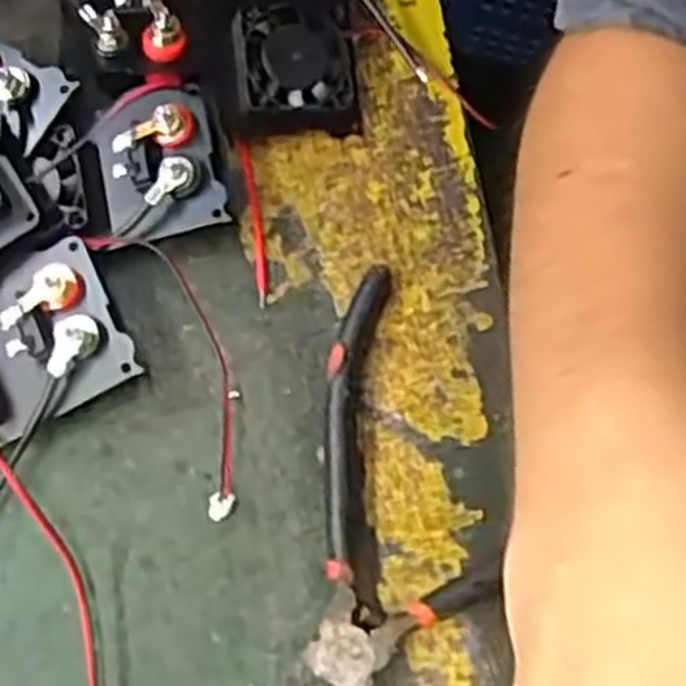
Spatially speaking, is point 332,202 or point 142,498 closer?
point 142,498

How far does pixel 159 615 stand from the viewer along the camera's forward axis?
0.321 m

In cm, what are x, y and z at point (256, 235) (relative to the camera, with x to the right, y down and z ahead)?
(-3.2, -3.9, 35.6)

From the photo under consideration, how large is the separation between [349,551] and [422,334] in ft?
0.260

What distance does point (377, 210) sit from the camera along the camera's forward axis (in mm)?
360

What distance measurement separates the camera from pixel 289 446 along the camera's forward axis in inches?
13.32

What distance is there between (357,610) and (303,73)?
7.20 inches

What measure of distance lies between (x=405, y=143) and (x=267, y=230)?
6.1cm

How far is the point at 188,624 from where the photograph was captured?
32.2 centimetres

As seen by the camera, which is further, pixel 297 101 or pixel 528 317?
pixel 297 101

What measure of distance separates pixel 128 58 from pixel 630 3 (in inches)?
6.65

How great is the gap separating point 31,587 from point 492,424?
0.531 ft

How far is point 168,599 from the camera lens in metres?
0.323

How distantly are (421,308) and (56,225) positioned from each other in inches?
5.16

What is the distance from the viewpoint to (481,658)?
0.327 metres

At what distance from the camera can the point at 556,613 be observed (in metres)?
0.193

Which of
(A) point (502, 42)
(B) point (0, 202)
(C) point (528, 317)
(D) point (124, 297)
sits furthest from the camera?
(A) point (502, 42)

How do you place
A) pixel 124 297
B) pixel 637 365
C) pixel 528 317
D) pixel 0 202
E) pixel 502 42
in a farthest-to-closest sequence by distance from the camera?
1. pixel 502 42
2. pixel 124 297
3. pixel 0 202
4. pixel 528 317
5. pixel 637 365

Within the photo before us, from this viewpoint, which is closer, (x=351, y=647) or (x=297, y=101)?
(x=351, y=647)

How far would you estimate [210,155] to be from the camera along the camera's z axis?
338 millimetres

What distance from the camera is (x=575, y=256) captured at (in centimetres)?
26.2

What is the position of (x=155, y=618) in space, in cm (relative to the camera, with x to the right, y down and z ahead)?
(-6.1, 8.9, 32.1)

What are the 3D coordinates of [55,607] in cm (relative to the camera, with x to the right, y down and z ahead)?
(-9.3, 8.5, 31.6)
